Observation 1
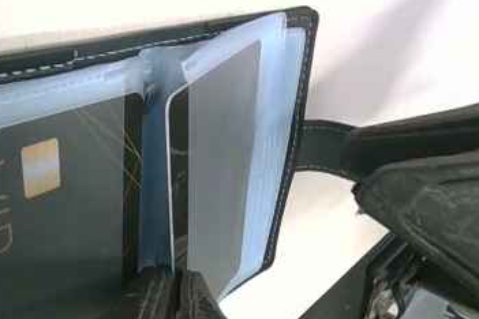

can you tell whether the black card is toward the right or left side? left
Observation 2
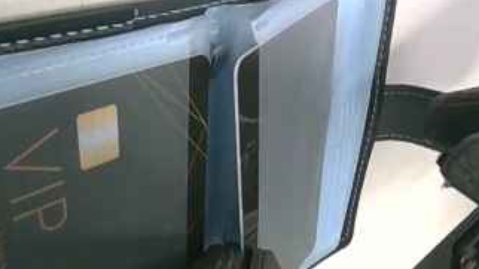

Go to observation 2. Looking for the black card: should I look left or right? left
